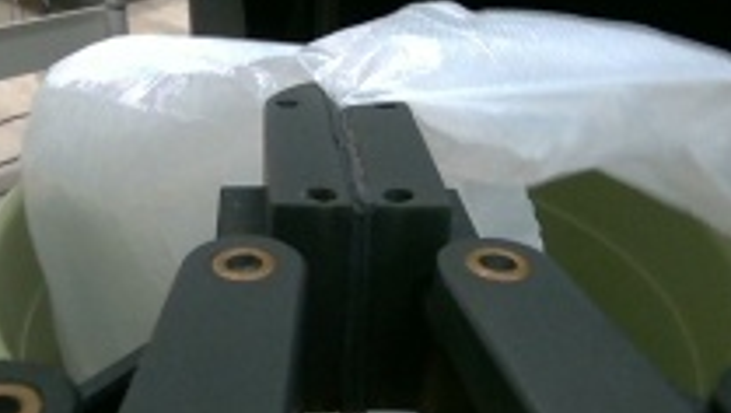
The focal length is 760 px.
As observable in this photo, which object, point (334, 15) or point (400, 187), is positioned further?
point (334, 15)

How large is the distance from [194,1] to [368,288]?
2.286m

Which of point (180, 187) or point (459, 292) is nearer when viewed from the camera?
point (459, 292)

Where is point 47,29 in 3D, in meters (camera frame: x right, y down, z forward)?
(-0.850, -0.471, 1.925)

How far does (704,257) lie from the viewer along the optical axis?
245 millimetres

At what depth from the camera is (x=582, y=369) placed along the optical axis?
65 mm

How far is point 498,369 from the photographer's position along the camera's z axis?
0.065m

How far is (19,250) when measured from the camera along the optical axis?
0.216 metres

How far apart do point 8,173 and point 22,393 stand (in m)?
2.132

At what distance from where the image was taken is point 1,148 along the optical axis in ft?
6.852

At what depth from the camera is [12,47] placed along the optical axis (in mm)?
1875

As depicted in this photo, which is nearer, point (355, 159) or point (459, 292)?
point (459, 292)

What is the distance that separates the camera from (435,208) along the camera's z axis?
0.088 m

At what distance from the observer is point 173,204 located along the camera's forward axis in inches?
6.42

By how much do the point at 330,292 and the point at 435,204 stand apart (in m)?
0.016

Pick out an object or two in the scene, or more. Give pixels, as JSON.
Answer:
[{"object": "bag", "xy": [522, 75]}]

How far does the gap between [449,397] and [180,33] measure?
314.0 cm

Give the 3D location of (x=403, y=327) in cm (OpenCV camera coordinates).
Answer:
(0.4, 1.4, 9.1)
